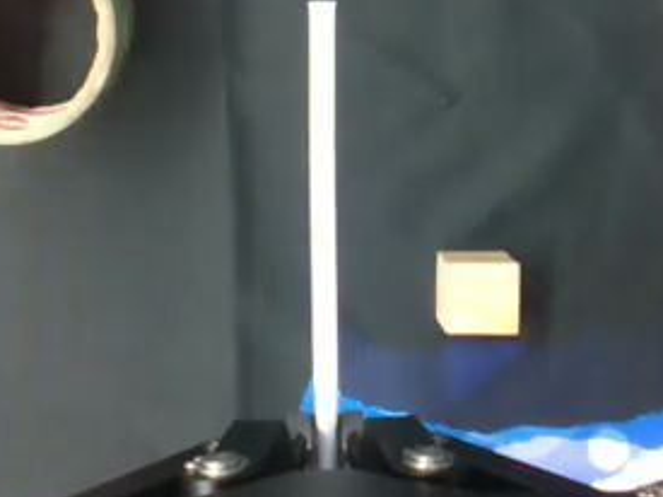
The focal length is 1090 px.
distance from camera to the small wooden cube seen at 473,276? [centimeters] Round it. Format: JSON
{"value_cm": 44}
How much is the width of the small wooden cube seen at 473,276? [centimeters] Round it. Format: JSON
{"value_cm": 3}
